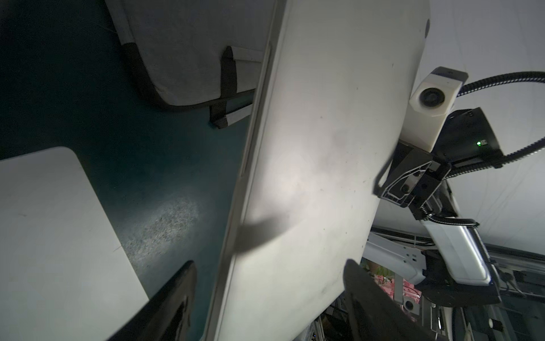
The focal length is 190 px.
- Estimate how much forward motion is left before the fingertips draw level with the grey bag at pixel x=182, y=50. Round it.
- 22 cm.
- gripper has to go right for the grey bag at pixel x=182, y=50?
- Nope.
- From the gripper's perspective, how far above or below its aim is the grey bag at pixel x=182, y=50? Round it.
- Up: 10 cm.
